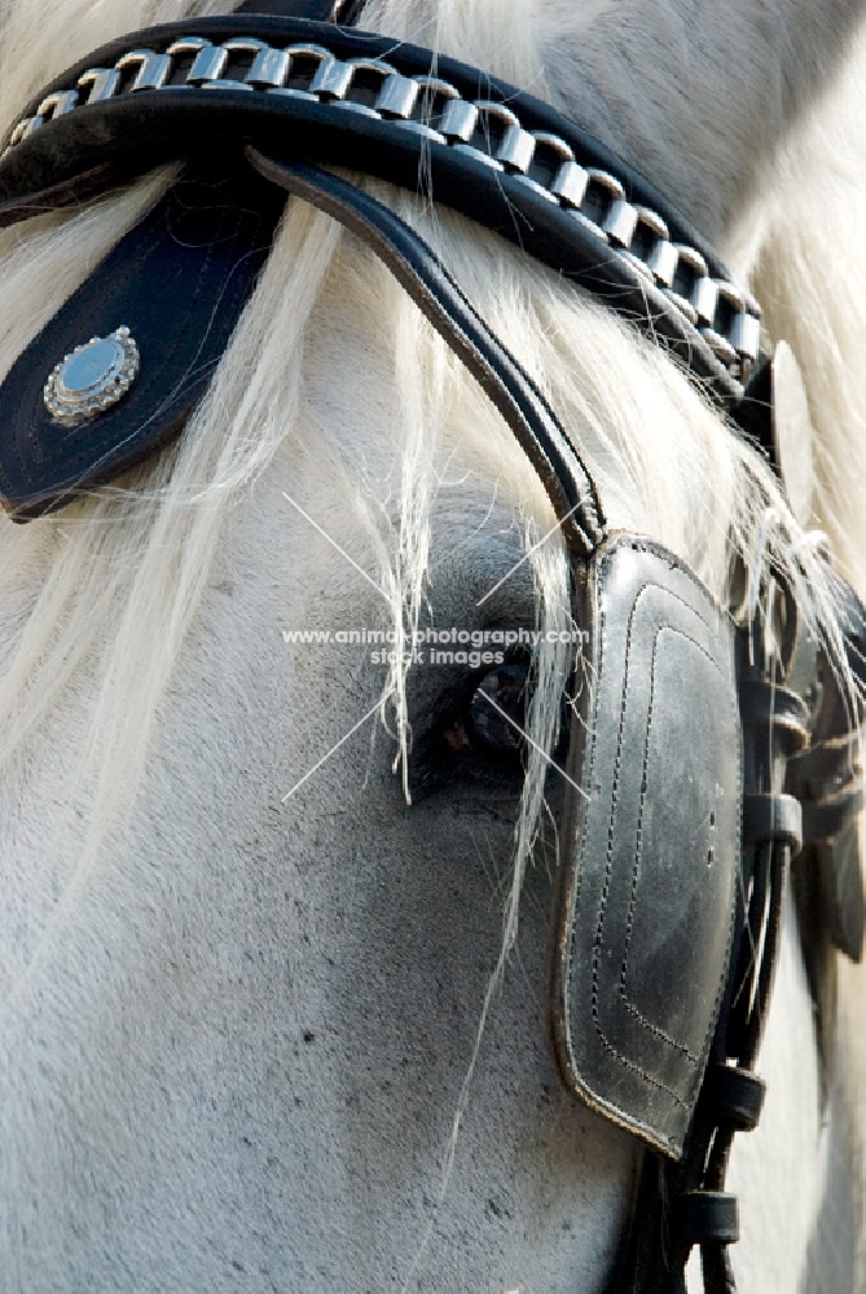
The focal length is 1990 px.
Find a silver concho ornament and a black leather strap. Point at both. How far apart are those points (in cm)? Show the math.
Silver concho ornament: pixel (92, 378), depth: about 52.2 cm
Black leather strap: pixel (461, 339), depth: about 49.9 cm
Gap across the image: about 9.7 cm
Depth gap = 52.2 - 49.9 = 2.3 cm
Total distance = sqrt(gap across the image^2 + depth gap^2) = sqrt(9.7^2 + 2.3^2) = 10.0 cm
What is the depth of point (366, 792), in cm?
49.8
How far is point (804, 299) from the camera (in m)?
0.62
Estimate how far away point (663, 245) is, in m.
0.56
